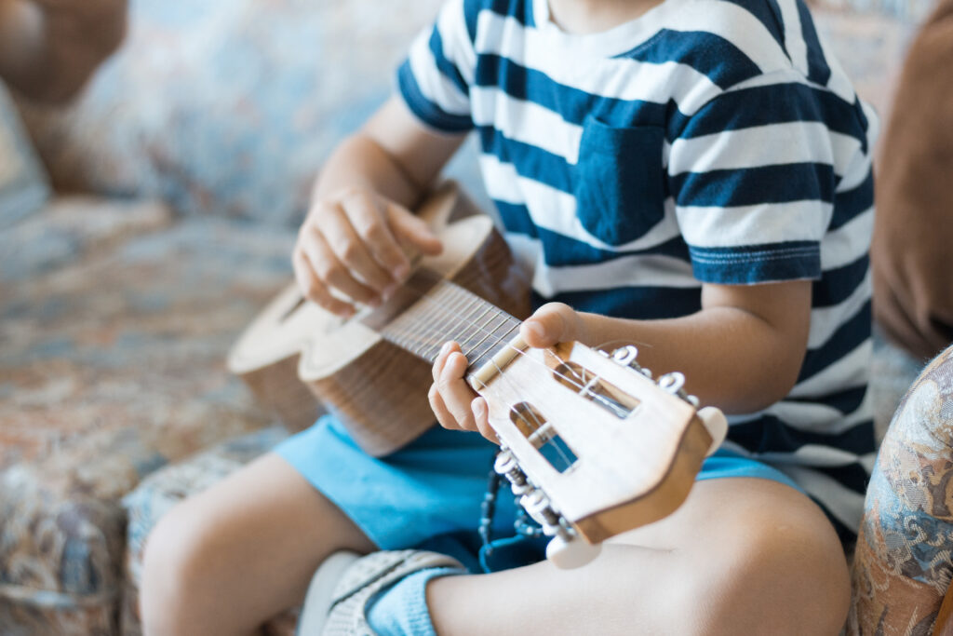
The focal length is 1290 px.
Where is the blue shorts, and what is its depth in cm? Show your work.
Pixel: (431, 484)
Edges: (275, 450), (797, 488)
Apparent size = √((797 - 275)² + (488 - 450)²) = 523 px
Real size ≈ 36.4 cm
Depth = focal length × real size / apparent size = 1290 × 36.4 / 523 = 89.8 cm
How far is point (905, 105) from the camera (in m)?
0.998
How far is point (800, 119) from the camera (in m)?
0.776
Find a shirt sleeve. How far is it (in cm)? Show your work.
Pixel: (759, 182)
Edges: (718, 282), (799, 82)
Apparent size = √((799 - 718)² + (282 - 82)²) = 216 px
Real size ≈ 13.0 cm
Depth = focal length × real size / apparent size = 1290 × 13.0 / 216 = 77.6 cm
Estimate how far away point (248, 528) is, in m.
0.888
